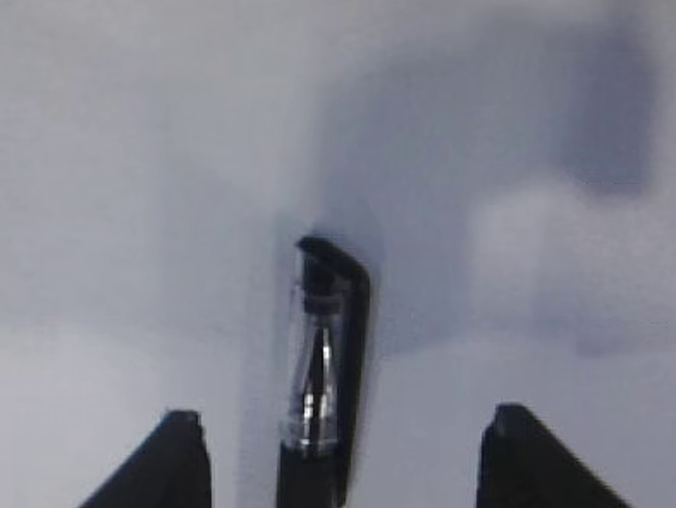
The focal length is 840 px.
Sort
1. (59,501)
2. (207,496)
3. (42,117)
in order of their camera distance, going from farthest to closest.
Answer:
(59,501) > (42,117) > (207,496)

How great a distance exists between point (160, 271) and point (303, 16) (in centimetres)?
4.9

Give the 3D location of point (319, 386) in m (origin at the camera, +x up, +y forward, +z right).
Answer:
(-0.022, 0.142, -0.003)

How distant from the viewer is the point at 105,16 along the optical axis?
130 millimetres

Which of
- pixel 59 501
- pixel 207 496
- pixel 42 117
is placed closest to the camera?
pixel 207 496

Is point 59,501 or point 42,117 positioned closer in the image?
point 42,117

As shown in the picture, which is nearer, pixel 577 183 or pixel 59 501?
pixel 577 183

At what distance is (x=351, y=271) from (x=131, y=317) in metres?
0.040

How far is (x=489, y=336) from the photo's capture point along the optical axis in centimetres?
14.6

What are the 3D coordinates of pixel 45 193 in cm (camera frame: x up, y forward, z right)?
(1.0, 14.0, -4.8)

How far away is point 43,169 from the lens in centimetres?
13.9

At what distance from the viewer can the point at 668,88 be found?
13.2 cm

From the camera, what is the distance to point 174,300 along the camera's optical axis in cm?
14.6

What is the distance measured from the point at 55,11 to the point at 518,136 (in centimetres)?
7.4

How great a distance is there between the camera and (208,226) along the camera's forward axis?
141 millimetres

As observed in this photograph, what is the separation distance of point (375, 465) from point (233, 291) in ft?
0.138

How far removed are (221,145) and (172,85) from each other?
0.012 m

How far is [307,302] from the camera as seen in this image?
5.43 inches

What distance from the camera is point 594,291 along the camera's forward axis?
14.3cm

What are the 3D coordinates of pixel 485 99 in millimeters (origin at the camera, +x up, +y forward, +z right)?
(24, 133, 23)

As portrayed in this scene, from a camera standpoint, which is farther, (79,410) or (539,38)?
(79,410)

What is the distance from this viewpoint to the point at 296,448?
146mm

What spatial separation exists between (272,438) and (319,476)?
0.039 ft
